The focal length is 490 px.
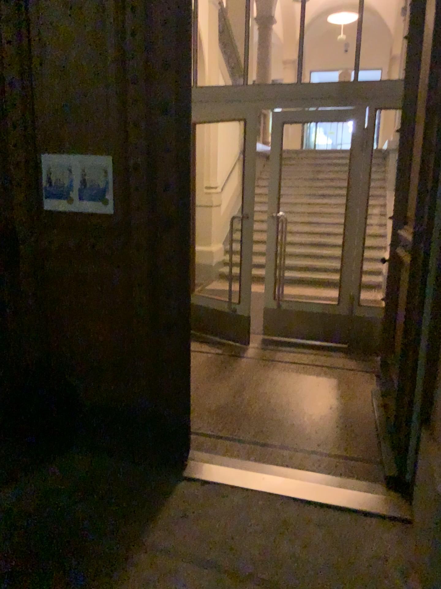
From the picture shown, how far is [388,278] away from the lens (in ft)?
10.2

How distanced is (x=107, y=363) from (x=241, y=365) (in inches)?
67.1

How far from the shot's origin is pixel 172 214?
2.51m

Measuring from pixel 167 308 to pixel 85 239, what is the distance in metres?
0.60

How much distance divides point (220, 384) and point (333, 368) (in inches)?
42.3

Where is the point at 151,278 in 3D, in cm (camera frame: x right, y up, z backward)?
(-36, 5, -261)

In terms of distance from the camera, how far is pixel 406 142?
3023 mm

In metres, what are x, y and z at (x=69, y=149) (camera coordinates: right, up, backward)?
(-0.81, 0.74, -2.63)

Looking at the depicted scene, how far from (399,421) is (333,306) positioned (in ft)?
7.57

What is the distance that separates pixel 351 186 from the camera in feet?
14.8

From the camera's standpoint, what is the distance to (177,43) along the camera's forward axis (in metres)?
2.35

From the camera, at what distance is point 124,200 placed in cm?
259

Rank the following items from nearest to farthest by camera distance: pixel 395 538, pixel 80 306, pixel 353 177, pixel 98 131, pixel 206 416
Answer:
1. pixel 395 538
2. pixel 98 131
3. pixel 80 306
4. pixel 206 416
5. pixel 353 177

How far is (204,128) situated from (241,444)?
303 centimetres

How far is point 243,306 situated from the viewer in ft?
15.9

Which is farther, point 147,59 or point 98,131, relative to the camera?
point 98,131

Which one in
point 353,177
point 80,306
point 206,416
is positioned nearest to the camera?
point 80,306

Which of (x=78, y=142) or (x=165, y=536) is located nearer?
(x=165, y=536)

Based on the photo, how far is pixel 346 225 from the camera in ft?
15.0

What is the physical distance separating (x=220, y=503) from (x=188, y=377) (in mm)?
783

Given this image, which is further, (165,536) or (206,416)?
(206,416)

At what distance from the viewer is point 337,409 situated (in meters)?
3.51

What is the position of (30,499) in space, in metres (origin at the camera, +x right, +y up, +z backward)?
(-0.96, -1.07, -2.48)
